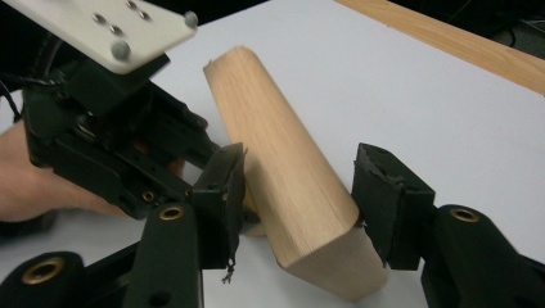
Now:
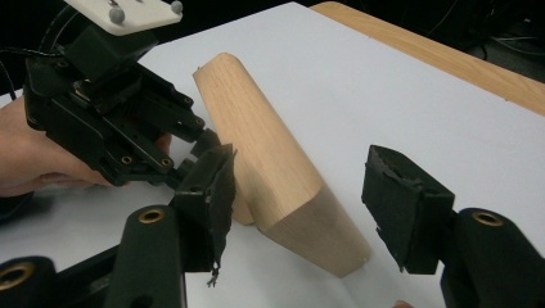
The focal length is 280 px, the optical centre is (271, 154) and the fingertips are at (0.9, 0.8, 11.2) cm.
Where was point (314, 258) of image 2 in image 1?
[332, 289]
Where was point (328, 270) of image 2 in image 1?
[343, 297]
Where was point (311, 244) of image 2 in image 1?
[332, 275]
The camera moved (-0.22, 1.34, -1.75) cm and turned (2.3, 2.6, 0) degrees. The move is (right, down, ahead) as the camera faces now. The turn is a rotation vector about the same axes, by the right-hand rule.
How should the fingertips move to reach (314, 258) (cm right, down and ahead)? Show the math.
Same point in image 1: (332, 289)
Lens distortion: small
Corrected for the turn = (332, 289) rotated by (-2.3, -2.6, 0) degrees = (320, 302)
Disparity in y = 302 − 258 = 44 px
Pixels from centre = 302 − 154 = 148 px
Depth = (focal length × move down − pixels from centre × move ahead) / disparity = (280 × 1.34 − 148 × (-1.75)) / 44 = (375.2 − (-259)) / 44 = 634.2 / 44 = 14.4 cm
Right of the camera = (x − centre x) × depth / focal length = (314 − 271) × 14.4 / 280 = 2.2 cm
Down from the camera = (y − centre y) × depth / focal length = (258 − 154) × 14.4 / 280 = 5.3 cm
Offset = (right, down, depth) − fingertips = (2.2, 5.3, 14.4) − (0.9, 0.8, 11.2) = (1.3, 4.5, 3.2) cm
Would closing now pinch that exact spot? no
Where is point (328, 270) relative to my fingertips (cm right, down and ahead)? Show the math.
Same point in image 1: (343, 297)
Lens distortion: small
Corrected for the turn = (343, 297) rotated by (-2.3, -2.6, 0) degrees = (331, 310)
Disparity in y = 310 − 270 = 40 px
Pixels from centre = 310 − 154 = 156 px
Depth = (focal length × move down − pixels from centre × move ahead) / disparity = (280 × 1.34 − 156 × (-1.75)) / 40 = (375.2 − (-273)) / 40 = 648.2 / 40 = 16.2 cm
Right of the camera = (x − centre x) × depth / focal length = (328 − 271) × 16.2 / 280 = 3.3 cm
Down from the camera = (y − centre y) × depth / focal length = (270 − 154) × 16.2 / 280 = 6.7 cm
Offset = (right, down, depth) − fingertips = (3.3, 6.7, 16.2) − (0.9, 0.8, 11.2) = (2.4, 5.9, 5.0) cm
Would closing now pinch that exact spot? no
